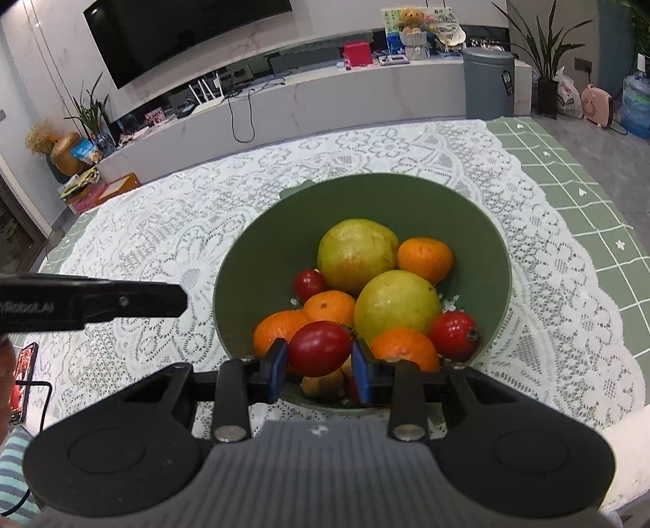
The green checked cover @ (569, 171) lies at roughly 30.8 centimetres from the camera.
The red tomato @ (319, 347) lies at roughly 13.9 centimetres from the camera.
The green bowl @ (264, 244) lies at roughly 25.0 centimetres from the camera.
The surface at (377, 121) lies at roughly 141.1 centimetres from the camera.
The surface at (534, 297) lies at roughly 21.8 centimetres from the camera.
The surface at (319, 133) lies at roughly 149.6 centimetres from the camera.
